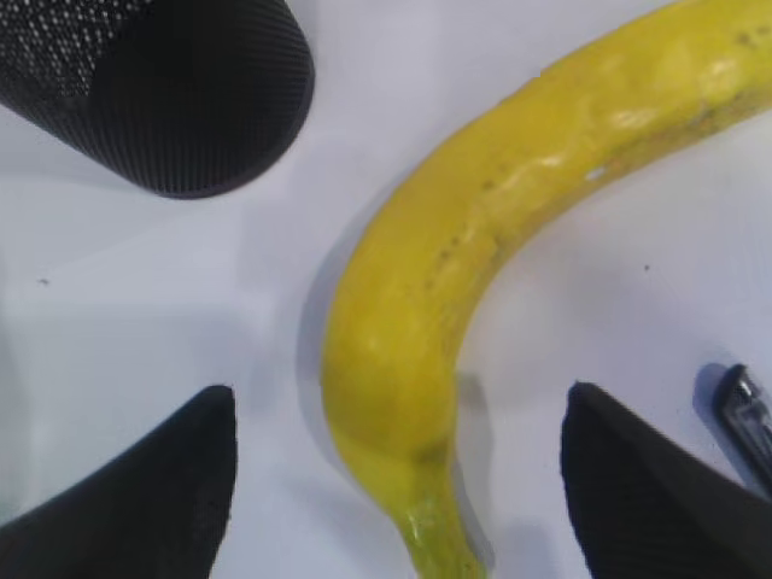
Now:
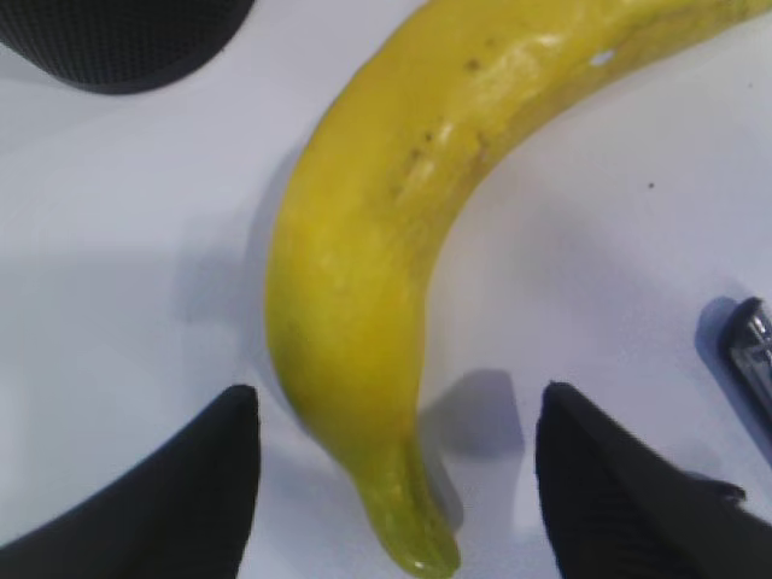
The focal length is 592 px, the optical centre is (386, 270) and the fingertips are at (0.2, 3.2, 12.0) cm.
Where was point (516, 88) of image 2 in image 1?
[525, 200]
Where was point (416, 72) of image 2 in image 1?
[443, 191]
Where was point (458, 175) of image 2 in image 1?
[481, 269]
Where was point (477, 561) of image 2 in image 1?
out of view
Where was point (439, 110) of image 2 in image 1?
[463, 220]
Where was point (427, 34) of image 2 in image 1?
[451, 161]
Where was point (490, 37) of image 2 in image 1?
[501, 163]
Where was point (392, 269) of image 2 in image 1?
[427, 348]
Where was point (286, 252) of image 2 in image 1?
[339, 337]
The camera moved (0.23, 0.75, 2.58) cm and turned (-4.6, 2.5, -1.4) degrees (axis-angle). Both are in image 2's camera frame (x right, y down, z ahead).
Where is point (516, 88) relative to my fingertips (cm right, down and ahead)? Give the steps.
In image 1: (525, 200)
Lens distortion: small
With the camera's turn undone = (525, 200) rotated by (4.6, -2.5, 1.4) degrees = (502, 155)
Disparity in y = 155 - 88 = 67 px
Pixels from centre = 155 - 270 = -115 px
Depth = (focal length × move down - pixels from centre × move ahead) / disparity = (592 × 0.75 - (-115) × 2.58) / 67 = (444 - (-296.7)) / 67 = 740.7 / 67 = 11.1 cm
Right of the camera = (x - centre x) × depth / focal length = (516 - 386) × 11.1 / 592 = 2.4 cm
Down from the camera = (y - centre y) × depth / focal length = (88 - 270) × 11.1 / 592 = -3.4 cm
Offset = (right, down, depth) - fingertips = (2.4, -3.4, 11.1) - (0.2, 3.2, 12.0) = (2.2, -6.6, -0.9) cm
Is that point where the fingertips would close? no
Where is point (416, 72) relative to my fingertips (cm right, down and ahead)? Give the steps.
In image 1: (443, 191)
Lens distortion: small
With the camera's turn undone = (443, 191) rotated by (4.6, -2.5, 1.4) degrees = (420, 143)
Disparity in y = 143 - 72 = 71 px
Pixels from centre = 143 - 270 = -127 px
Depth = (focal length × move down - pixels from centre × move ahead) / disparity = (592 × 0.75 - (-127) × 2.58) / 71 = (444 - (-327.66)) / 71 = 771.66 / 71 = 10.9 cm
Right of the camera = (x - centre x) × depth / focal length = (416 - 386) × 10.9 / 592 = 0.6 cm
Down from the camera = (y - centre y) × depth / focal length = (72 - 270) × 10.9 / 592 = -3.6 cm
Offset = (right, down, depth) - fingertips = (0.6, -3.6, 10.9) - (0.2, 3.2, 12.0) = (0.4, -6.8, -1.1) cm
Is that point where the fingertips would close? no
